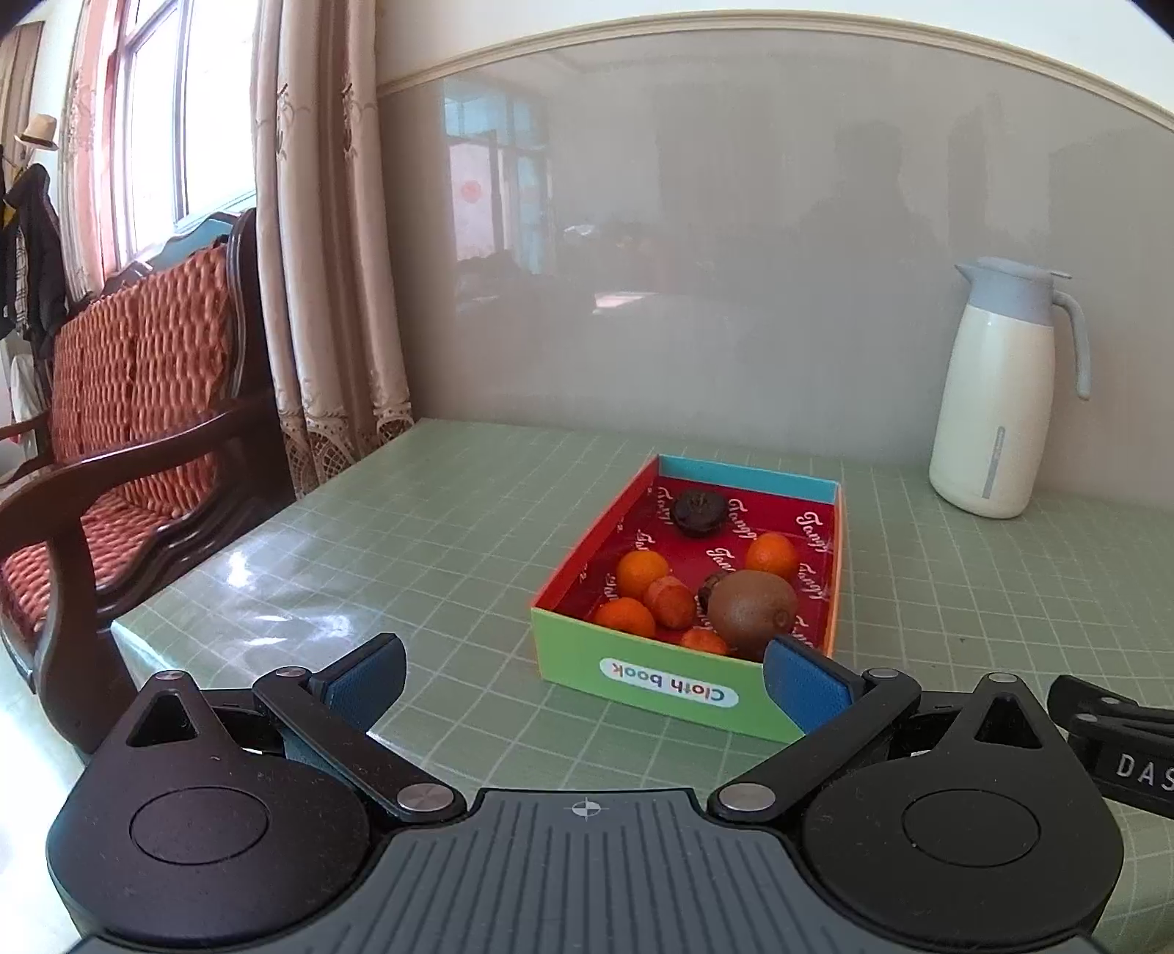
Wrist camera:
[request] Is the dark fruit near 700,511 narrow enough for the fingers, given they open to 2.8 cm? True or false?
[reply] False
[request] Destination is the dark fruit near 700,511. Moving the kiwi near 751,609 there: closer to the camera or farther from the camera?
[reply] Farther
